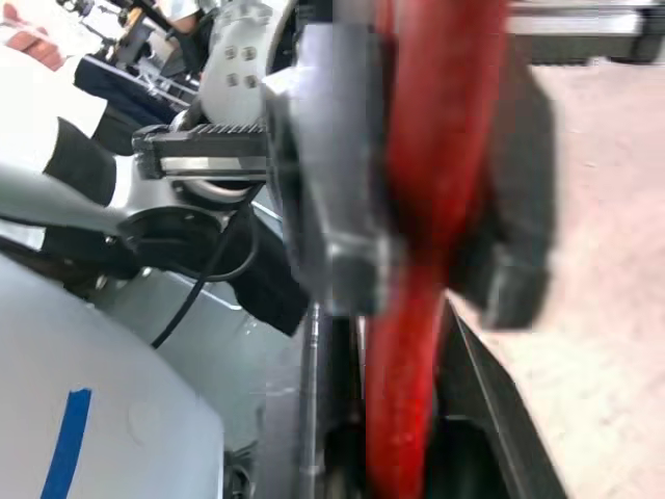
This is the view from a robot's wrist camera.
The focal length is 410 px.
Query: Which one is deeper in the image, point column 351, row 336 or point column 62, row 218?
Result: Point column 62, row 218.
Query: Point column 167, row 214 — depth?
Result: About 26.4 centimeters.
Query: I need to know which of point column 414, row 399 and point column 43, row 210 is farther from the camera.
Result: Point column 43, row 210.
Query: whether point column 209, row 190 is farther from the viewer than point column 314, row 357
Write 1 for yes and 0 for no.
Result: 1
